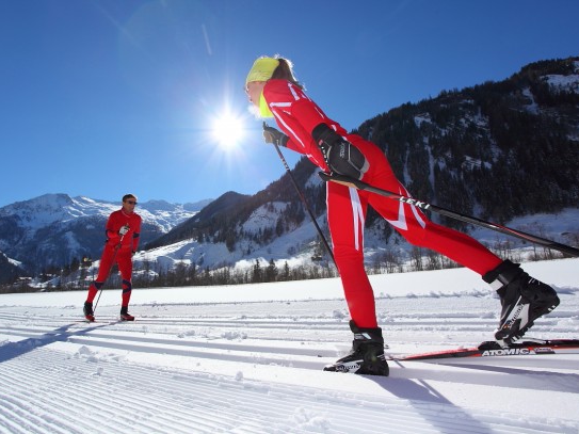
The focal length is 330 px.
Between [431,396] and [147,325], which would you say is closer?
[431,396]

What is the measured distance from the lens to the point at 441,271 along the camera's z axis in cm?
756

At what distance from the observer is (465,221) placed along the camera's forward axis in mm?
1822

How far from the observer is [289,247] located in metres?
58.2

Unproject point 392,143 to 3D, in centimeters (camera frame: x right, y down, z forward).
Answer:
(2016, -1435, 6492)

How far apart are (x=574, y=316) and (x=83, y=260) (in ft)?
26.8

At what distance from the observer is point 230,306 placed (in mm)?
5932

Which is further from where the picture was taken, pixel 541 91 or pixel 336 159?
pixel 541 91

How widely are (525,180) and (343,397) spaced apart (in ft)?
200

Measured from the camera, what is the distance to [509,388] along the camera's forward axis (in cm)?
133

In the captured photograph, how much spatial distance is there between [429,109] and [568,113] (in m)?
24.2

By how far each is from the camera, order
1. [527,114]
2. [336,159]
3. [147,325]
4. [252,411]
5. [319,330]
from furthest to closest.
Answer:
[527,114] > [147,325] > [319,330] > [336,159] > [252,411]

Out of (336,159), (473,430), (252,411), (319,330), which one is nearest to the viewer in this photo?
(473,430)

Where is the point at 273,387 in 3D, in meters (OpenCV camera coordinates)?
(-0.07, 0.79, 1.53)

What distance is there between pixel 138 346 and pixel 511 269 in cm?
277

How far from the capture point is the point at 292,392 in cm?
145

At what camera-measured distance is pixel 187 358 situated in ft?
7.32

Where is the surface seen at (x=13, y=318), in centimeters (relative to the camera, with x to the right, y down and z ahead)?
(-522, 191, 625)

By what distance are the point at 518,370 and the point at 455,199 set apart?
55.5 m

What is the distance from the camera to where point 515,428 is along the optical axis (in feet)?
3.29

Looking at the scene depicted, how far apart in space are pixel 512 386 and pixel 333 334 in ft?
5.62

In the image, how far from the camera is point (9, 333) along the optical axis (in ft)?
13.7

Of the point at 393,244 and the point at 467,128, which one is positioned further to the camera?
the point at 467,128
